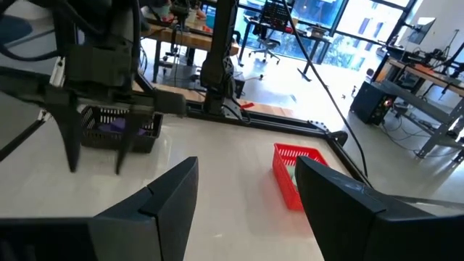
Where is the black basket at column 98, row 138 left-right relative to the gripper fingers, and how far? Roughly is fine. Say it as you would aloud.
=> twenty-six centimetres left
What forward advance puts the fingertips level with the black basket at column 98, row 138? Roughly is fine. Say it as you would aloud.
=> thirty-one centimetres
